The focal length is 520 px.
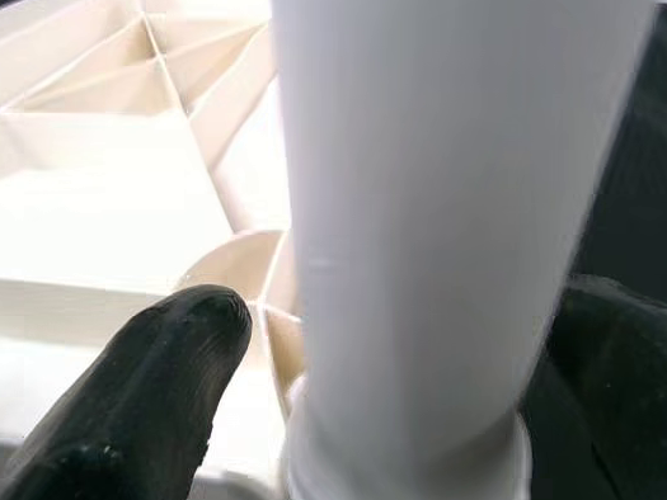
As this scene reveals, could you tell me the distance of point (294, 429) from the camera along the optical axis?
82 mm

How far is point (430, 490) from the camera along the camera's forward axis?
0.071 metres

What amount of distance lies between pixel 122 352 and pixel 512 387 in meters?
0.051

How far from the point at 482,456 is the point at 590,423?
1.9cm

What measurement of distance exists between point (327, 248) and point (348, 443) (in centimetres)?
3.1

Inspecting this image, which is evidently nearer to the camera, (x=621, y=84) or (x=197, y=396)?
(x=621, y=84)

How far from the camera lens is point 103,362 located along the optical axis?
69 mm

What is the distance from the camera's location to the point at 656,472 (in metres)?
0.063

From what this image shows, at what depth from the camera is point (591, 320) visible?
76mm

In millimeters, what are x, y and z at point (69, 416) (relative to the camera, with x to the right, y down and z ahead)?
(-31, 19, 61)

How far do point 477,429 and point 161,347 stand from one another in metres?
0.043

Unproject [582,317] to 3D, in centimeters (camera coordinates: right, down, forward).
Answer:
(3.8, 1.0, 7.7)

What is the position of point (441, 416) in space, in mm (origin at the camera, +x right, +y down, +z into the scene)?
(13, 20, 62)

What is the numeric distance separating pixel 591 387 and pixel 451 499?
0.086 feet

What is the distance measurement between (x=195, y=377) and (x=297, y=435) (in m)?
0.019

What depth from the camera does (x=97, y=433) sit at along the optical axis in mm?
59

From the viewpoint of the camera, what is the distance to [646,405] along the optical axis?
0.066 metres

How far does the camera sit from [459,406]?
61mm

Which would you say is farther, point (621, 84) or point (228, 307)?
point (228, 307)

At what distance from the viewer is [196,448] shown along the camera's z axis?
0.071m
